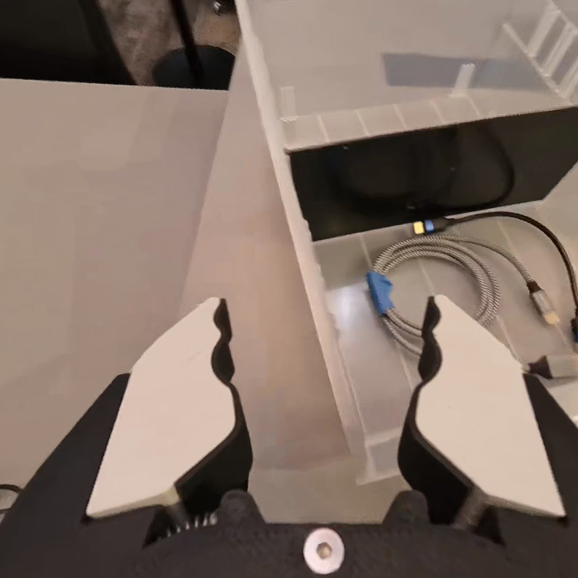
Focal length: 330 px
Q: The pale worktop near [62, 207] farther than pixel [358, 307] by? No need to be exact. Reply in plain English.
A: Relative to pixel [358, 307], the pale worktop near [62, 207] is further back by 228mm.
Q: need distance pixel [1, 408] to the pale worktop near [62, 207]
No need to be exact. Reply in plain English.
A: The distance of pixel [1, 408] from the pale worktop near [62, 207] is about 232mm.
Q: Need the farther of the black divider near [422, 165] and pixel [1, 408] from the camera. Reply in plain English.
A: Comparing the black divider near [422, 165] with pixel [1, 408], the object at greater depth is pixel [1, 408].
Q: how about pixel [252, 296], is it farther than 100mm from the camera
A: yes
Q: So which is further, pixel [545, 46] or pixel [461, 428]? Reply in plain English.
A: For pixel [545, 46] versus pixel [461, 428], the deeper object is pixel [545, 46].
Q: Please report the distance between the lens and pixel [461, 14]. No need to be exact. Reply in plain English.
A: Seen from the camera, pixel [461, 14] lies at a depth of 254mm.
